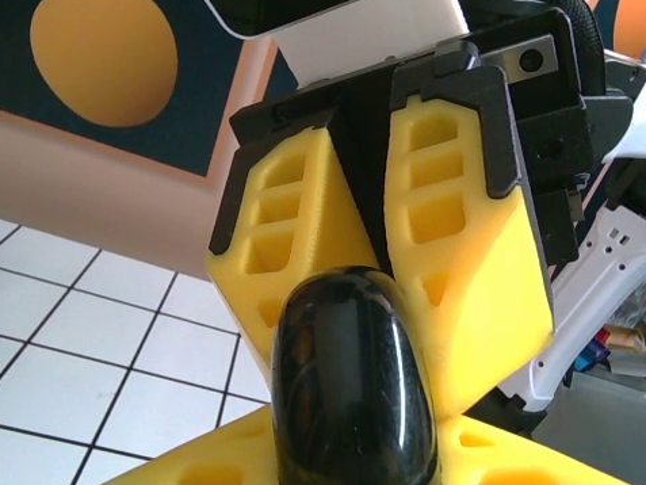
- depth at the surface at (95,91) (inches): 27.7
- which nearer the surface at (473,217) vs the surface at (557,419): surface at (473,217)
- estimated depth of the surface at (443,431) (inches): 3.2
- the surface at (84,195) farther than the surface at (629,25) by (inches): 4.7
